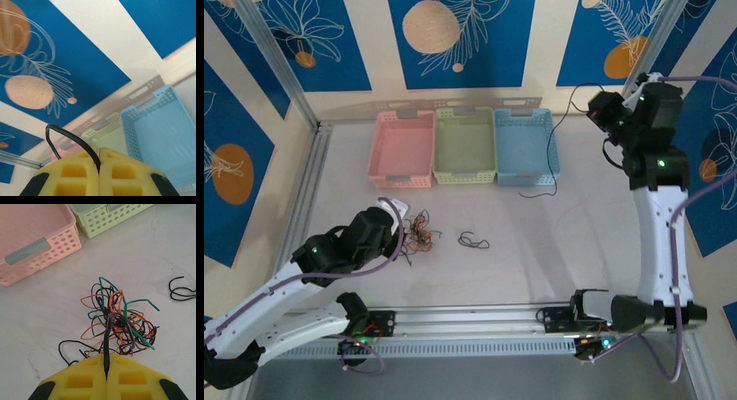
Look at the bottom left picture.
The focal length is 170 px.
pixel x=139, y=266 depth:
13.4in
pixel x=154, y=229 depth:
14.3in
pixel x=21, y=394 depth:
11.6in
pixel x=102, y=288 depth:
12.9in
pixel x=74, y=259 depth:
14.6in
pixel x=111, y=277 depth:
13.4in
